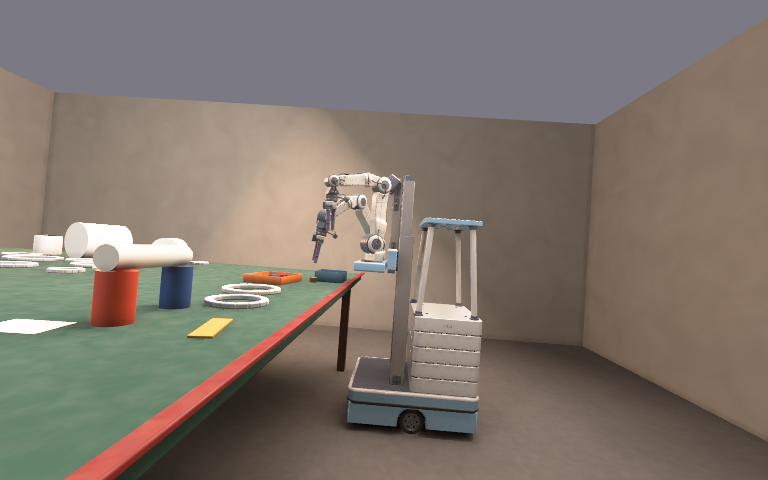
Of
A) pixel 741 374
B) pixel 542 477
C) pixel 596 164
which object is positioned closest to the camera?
pixel 542 477

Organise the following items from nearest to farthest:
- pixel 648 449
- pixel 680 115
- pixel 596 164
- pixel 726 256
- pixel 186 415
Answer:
pixel 186 415 < pixel 648 449 < pixel 726 256 < pixel 680 115 < pixel 596 164

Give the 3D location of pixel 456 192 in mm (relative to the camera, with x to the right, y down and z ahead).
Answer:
(860, -564, 4080)

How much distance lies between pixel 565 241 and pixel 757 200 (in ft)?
6.22

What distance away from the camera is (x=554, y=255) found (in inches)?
158.48

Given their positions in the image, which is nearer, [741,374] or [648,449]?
[648,449]

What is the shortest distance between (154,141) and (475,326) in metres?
4.40

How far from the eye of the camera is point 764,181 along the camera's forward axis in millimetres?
2129

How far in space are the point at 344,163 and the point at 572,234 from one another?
2.82 metres

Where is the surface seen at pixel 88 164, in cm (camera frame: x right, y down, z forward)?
(-363.4, -92.8, 422.9)

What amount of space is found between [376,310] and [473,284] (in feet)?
7.83

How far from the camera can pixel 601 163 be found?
152.42 inches

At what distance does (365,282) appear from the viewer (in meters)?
4.08

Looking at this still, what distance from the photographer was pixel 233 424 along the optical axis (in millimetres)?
1778

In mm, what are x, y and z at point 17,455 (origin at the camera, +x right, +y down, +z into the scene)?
(-337, 198, 316)

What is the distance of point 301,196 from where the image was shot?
4137mm

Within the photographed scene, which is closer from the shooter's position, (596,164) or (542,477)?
(542,477)

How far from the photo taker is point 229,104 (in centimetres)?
419.5

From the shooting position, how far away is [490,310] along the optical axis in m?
4.03

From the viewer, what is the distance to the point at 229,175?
4.17m

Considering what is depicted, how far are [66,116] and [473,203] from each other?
510.9 cm

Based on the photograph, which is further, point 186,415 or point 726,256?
point 726,256

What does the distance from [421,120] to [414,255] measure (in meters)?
1.62
